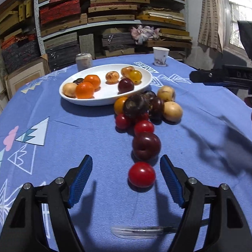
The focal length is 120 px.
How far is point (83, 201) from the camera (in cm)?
12.4
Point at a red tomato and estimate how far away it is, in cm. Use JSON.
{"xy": [141, 174], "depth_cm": 12.4}
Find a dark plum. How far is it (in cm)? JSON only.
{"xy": [146, 145], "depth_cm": 14.6}
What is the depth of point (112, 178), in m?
0.148
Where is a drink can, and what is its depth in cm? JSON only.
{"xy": [83, 60], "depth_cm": 38.2}
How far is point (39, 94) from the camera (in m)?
0.352
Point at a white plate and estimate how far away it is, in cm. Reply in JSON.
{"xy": [108, 97], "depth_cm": 21.5}
